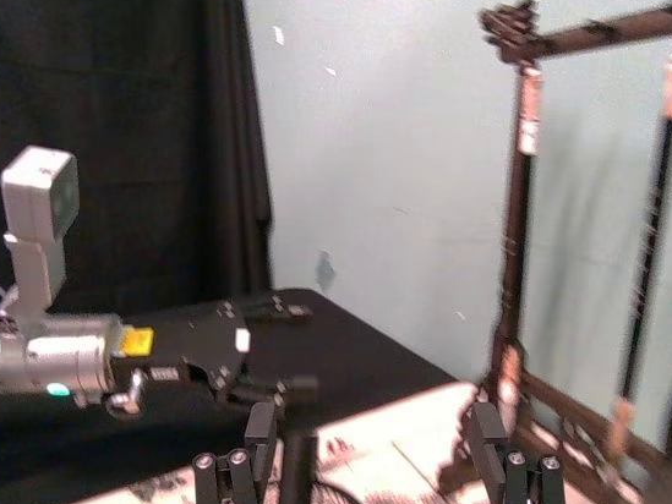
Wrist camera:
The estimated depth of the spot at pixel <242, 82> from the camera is 0.871 meters.
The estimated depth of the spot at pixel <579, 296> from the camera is 0.435 meters.
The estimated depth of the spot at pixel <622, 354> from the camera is 0.405 meters.
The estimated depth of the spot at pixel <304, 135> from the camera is 0.806 meters.
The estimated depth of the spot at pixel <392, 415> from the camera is 0.480 meters.
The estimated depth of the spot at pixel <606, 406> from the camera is 0.420 meters.
